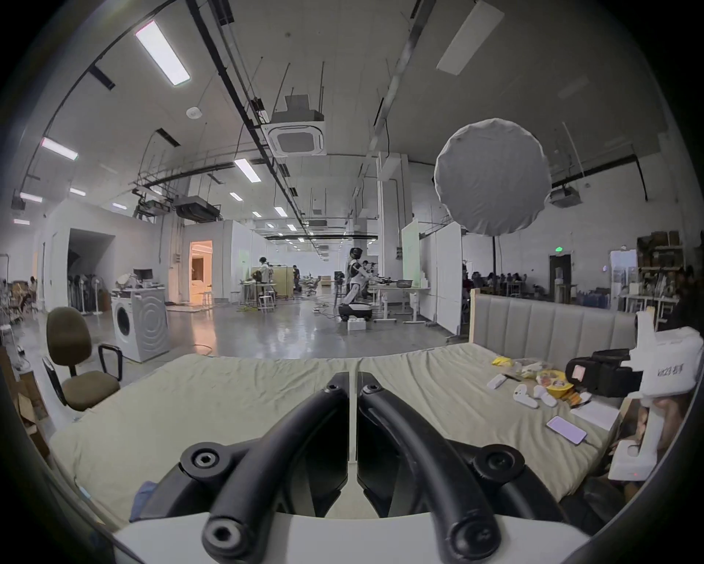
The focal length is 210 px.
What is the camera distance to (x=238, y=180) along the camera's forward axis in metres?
6.357

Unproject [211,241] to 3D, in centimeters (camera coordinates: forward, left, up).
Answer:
(614.8, 491.5, 143.5)

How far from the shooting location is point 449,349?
122.6 cm

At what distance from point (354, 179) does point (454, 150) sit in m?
7.166

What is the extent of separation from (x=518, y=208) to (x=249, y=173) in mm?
5002

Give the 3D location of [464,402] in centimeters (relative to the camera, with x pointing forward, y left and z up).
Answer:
(64.0, -42.5, -45.7)

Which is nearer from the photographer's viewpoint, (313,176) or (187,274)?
(187,274)

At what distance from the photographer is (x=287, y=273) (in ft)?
23.755

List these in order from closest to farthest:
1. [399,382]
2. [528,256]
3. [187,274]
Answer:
[399,382] < [187,274] < [528,256]

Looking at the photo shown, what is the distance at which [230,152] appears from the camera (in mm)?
4904

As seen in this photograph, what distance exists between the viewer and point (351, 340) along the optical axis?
10.268ft

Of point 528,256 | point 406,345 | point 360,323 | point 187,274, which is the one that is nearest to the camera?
point 406,345

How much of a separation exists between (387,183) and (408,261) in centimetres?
319.5

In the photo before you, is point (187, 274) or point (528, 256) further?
point (528, 256)

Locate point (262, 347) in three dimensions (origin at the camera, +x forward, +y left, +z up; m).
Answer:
(2.749, 1.298, -0.935)

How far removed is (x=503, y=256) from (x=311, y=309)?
8852 mm

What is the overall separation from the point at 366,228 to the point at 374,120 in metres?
3.976

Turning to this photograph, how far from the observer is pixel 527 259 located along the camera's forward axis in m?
6.794

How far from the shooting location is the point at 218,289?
617.2cm

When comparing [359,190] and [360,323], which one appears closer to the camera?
[360,323]

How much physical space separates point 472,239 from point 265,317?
853.2cm

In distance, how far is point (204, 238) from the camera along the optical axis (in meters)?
6.056

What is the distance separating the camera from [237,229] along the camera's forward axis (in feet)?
21.435
